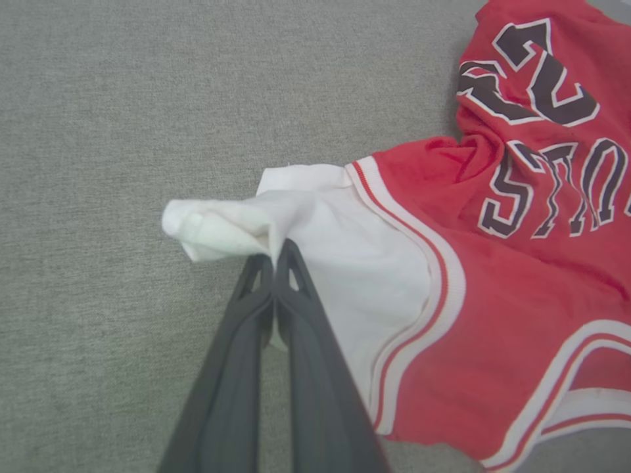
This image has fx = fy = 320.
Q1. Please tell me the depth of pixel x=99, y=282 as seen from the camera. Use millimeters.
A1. 145 mm

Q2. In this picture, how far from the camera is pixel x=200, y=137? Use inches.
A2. 7.3 in

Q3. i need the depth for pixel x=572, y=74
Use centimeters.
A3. 22.0 cm

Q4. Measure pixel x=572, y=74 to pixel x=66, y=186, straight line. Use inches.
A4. 12.7 in

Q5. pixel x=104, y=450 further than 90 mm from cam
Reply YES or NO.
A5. YES

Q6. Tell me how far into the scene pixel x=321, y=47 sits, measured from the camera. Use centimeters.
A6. 24.0 cm

